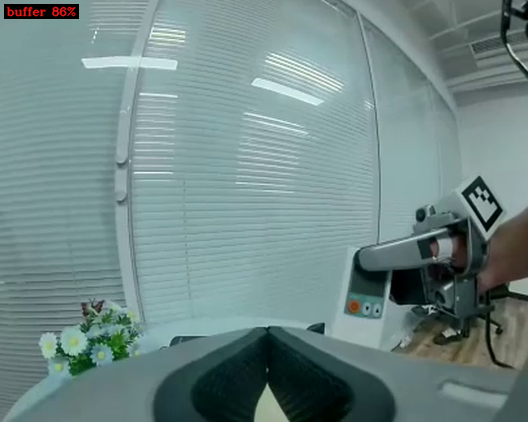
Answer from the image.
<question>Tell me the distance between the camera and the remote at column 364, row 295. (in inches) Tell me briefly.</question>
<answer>Depth: 6.9 inches.</answer>
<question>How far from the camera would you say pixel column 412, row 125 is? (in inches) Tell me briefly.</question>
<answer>Estimated at 45.4 inches.</answer>
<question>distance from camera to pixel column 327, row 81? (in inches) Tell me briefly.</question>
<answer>31.1 inches, roughly.</answer>
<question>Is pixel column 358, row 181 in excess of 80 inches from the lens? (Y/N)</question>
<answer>N</answer>
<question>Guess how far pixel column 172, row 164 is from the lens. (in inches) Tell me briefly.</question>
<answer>Estimated at 21.1 inches.</answer>
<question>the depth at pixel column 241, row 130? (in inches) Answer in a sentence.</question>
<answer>I'd estimate 24.6 inches.</answer>
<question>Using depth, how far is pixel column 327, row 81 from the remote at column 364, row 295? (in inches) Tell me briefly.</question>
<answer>Roughly 36.5 inches.</answer>
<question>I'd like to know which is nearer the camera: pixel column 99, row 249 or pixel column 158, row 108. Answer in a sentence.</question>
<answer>The closer one is pixel column 99, row 249.</answer>
